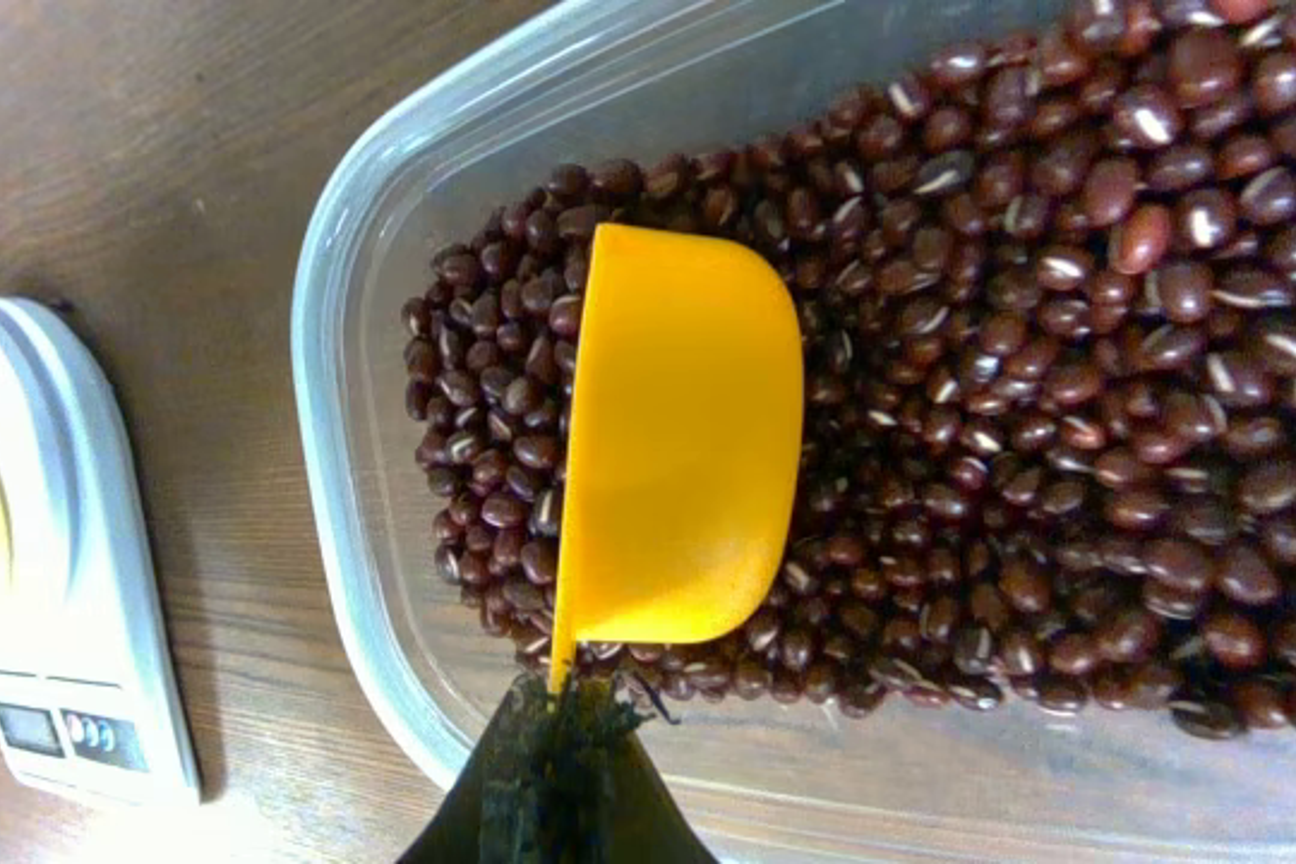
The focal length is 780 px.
The actual length of the yellow scoop is close to 0.056 m.
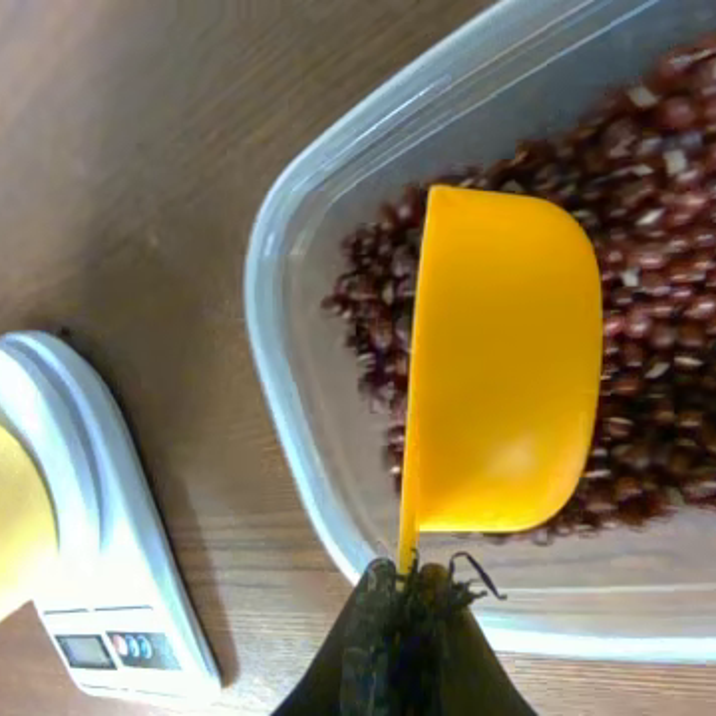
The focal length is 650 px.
The actual length of the scoop located at (506,331) is close to 0.056 m.
